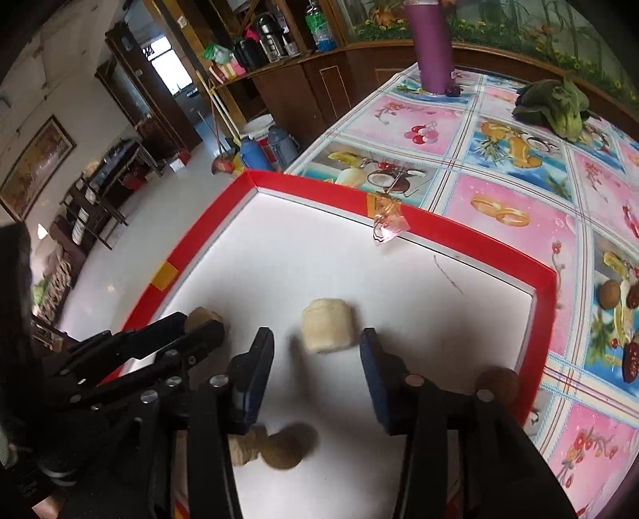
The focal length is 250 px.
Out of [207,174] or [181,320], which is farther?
[207,174]

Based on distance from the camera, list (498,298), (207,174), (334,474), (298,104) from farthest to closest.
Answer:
1. (207,174)
2. (298,104)
3. (498,298)
4. (334,474)

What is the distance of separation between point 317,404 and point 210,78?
205.2 centimetres

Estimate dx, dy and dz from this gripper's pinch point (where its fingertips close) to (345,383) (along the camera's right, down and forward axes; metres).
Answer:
(0.015, 0.026, -0.003)

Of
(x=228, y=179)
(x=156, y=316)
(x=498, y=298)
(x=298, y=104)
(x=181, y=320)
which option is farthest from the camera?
(x=228, y=179)

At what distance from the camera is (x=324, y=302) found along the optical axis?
131mm

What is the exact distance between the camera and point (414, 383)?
0.239ft

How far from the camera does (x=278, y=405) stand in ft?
0.42

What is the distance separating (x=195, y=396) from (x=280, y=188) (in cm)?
18.4

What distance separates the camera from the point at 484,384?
0.304 feet

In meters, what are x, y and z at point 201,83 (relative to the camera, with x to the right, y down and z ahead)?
(-0.884, -1.439, 1.330)

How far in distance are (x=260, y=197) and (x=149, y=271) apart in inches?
74.08

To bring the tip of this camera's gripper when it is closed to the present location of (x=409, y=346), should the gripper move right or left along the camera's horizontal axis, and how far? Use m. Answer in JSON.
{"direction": "right", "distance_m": 0.051}

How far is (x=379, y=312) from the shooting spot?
14.2 cm

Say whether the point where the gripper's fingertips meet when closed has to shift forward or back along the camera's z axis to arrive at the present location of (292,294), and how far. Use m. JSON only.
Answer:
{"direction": "forward", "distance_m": 0.035}

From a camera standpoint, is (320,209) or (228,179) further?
(228,179)

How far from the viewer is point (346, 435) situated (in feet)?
0.36

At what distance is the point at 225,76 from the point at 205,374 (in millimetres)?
1916

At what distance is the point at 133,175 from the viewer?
278.8 cm

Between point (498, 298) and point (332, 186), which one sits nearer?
point (498, 298)

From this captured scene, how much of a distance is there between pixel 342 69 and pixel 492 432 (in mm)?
1468

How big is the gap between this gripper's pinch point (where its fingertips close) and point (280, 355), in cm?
3.2

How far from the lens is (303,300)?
0.524 ft

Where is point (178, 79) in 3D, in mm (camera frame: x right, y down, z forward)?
(-2629, -3620, 3046)

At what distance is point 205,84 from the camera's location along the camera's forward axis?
1320 mm

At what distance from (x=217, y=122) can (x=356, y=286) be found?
2.22 meters

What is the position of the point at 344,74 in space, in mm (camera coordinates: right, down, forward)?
(148, -1055, 1015)
